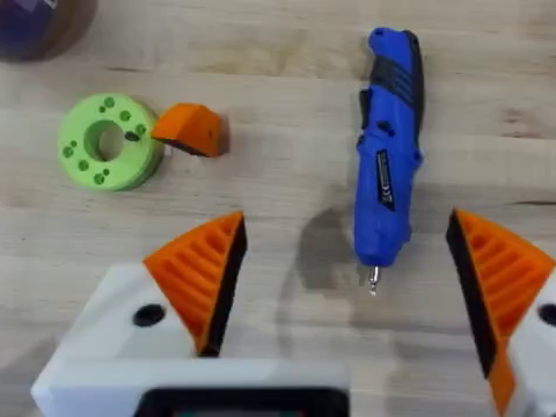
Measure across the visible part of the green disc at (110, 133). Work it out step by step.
Physical size ≈ 8.8 cm
Endpoints: (110, 93), (110, 190)
Size in pixels = 190 − 93 = 97 px
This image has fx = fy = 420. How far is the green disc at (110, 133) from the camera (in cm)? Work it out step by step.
Depth = focal length × physical size ÷ size in pixels = 420 × 8.8 ÷ 97 = 38.1 cm
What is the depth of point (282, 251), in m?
0.388
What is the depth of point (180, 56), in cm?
40.0
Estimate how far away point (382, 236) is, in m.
0.342
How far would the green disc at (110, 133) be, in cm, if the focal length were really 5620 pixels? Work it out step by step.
Depth = focal length × physical size ÷ size in pixels = 5620 × 8.8 ÷ 97 = 509.9 cm
